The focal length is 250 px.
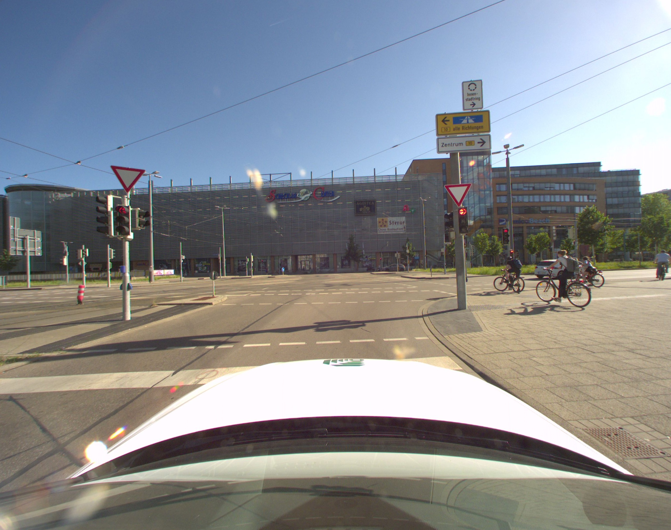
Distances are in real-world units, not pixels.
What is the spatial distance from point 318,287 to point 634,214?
10485 centimetres

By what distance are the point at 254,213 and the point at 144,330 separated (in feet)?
205

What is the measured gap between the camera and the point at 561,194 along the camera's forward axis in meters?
67.7

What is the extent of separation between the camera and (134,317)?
7.41 m

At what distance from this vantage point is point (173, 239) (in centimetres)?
6543

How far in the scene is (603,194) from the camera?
70.0 m

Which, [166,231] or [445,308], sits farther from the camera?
[166,231]

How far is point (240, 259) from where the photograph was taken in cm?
6513

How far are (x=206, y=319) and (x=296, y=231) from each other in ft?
189

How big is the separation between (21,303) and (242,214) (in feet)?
184

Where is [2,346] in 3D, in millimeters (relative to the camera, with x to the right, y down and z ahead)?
(-6412, 1565, 4772)

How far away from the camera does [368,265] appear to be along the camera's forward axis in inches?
2478

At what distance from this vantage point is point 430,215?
61643mm

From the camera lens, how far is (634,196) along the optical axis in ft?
238

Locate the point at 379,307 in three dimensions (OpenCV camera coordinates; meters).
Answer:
(1.39, 1.54, 8.92)

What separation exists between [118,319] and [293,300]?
224 inches

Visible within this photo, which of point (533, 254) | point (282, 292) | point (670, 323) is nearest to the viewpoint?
point (670, 323)

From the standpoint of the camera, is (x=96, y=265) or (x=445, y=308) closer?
(x=445, y=308)

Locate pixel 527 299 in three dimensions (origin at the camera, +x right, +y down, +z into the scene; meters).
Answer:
(6.77, 1.27, 9.09)

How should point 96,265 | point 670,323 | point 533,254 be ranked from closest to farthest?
point 670,323
point 533,254
point 96,265

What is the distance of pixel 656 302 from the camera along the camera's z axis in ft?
23.9

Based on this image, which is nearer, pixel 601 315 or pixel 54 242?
pixel 601 315

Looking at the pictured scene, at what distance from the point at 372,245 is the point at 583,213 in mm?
39851
